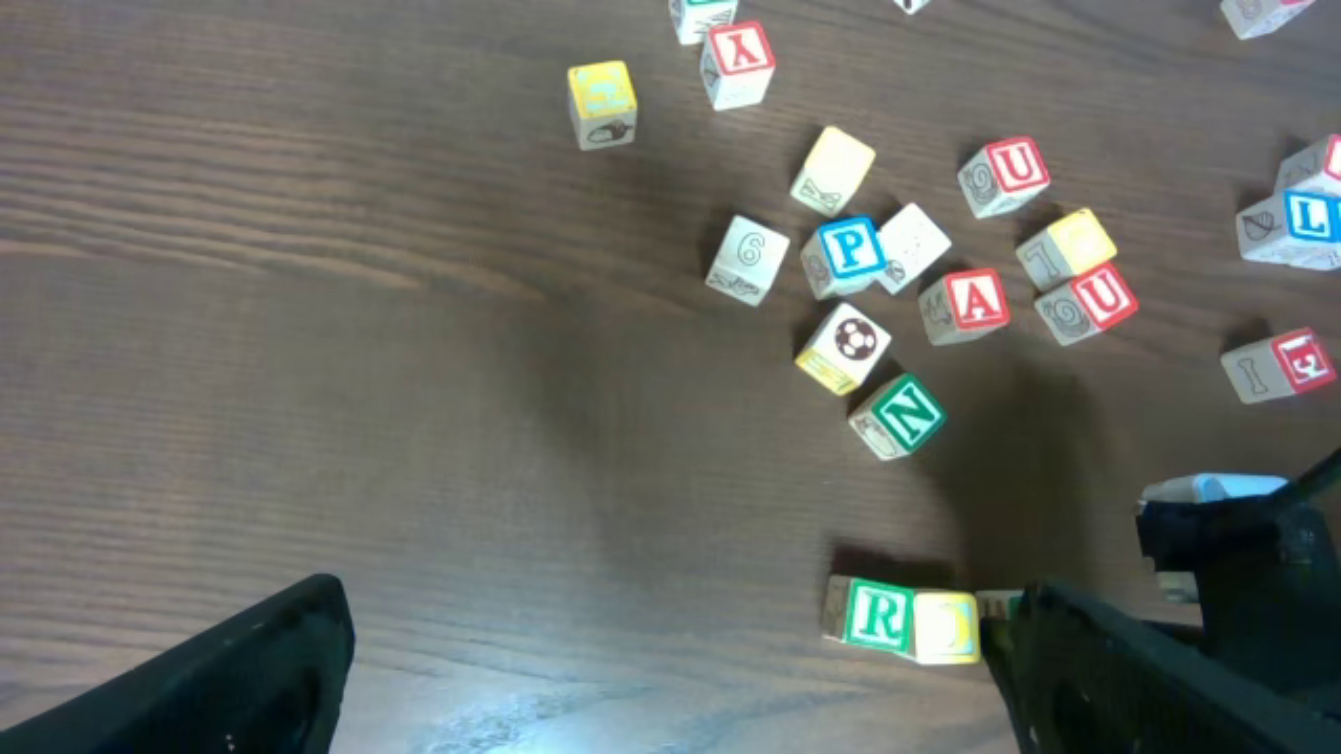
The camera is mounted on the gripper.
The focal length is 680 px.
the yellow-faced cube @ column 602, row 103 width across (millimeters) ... 34
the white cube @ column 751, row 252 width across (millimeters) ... 30
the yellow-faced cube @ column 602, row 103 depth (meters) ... 0.340
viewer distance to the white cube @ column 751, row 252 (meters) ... 0.331
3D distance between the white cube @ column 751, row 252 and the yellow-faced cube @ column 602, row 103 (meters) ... 0.106
